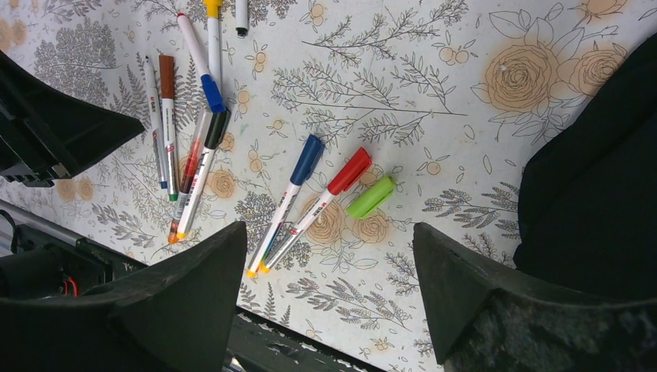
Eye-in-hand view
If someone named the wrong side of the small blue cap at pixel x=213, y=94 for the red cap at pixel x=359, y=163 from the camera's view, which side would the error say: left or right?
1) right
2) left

2

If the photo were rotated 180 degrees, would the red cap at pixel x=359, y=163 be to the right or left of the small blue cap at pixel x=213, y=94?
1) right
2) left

2

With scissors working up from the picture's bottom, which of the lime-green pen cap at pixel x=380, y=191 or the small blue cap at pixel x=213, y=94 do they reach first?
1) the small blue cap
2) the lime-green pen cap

2

